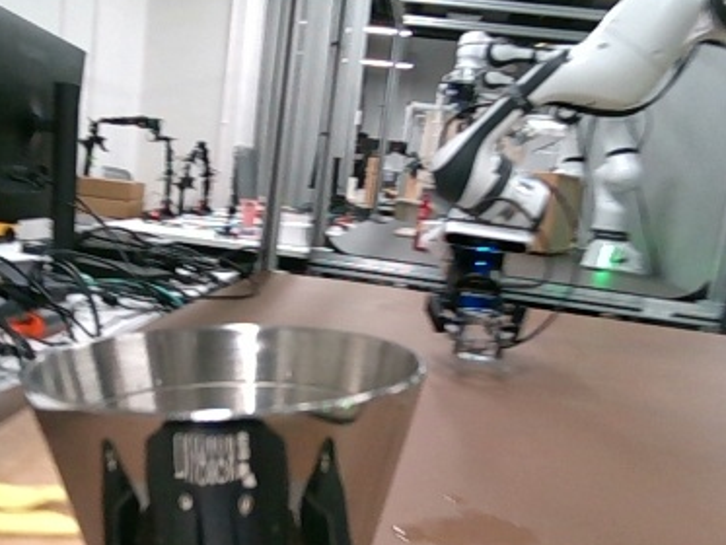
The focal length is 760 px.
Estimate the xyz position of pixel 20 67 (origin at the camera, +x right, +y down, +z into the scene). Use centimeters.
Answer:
(-53.1, -31.8, 114.7)

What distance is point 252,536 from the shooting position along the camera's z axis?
73 mm

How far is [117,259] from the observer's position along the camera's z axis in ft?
4.574

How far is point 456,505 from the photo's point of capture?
0.571 m

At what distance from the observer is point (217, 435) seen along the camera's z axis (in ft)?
0.232

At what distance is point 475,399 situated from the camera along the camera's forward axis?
0.872 meters

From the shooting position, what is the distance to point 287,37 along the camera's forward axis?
1637mm

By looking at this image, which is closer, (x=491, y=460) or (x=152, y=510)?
(x=152, y=510)

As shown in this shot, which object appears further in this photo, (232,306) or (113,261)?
(113,261)

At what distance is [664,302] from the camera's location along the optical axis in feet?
7.252

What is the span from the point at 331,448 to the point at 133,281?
1.212 m

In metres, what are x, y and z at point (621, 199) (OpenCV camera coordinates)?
(0.949, -0.264, 2.891)

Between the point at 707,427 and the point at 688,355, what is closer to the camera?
the point at 707,427

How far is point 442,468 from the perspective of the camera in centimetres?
64.2

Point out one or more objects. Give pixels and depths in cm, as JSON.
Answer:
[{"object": "metal cup", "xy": [222, 386], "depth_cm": 12.4}]

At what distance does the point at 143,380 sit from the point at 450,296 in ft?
2.942

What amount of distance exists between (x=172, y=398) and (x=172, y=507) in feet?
0.160
